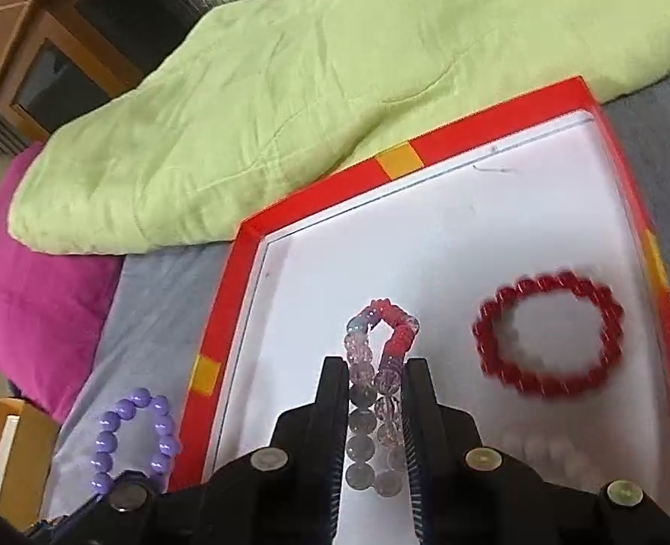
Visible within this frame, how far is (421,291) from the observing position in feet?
0.775

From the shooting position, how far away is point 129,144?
1.450 feet

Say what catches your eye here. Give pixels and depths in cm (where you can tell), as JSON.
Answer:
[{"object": "red bracelet", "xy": [550, 341]}, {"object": "box", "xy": [399, 160], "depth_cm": 28.1}, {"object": "clear-and-pink bead bracelet", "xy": [384, 352]}, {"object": "purple bracelet", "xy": [136, 443]}]

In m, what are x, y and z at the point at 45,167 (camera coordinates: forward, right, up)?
(0.481, -0.361, 0.123)

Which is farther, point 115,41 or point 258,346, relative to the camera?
point 115,41

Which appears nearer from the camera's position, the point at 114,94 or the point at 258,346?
the point at 258,346

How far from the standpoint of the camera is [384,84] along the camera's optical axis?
0.929 ft

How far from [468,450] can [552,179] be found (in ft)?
0.585

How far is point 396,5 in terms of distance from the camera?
0.922ft

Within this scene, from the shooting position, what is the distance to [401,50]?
0.277 m

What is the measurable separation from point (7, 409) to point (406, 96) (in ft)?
2.367

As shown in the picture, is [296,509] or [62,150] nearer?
[296,509]

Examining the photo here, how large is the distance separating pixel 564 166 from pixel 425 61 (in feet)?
0.385

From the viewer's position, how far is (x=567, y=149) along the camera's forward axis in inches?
8.63

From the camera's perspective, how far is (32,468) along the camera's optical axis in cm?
46.4

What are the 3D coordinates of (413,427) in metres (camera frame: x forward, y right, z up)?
(0.094, 0.017, -0.033)

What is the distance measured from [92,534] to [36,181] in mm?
550

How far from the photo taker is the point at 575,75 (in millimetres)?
217
